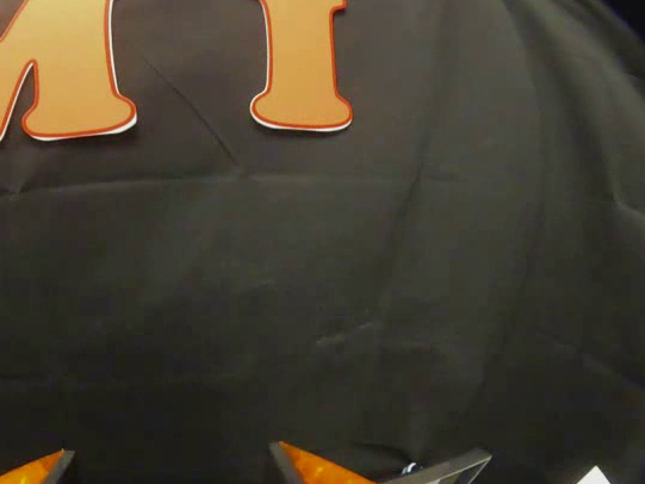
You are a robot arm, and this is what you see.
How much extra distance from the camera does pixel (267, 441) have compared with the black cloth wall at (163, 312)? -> 192 mm
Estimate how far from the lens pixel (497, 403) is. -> 844 mm
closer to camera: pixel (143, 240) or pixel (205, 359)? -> pixel (143, 240)
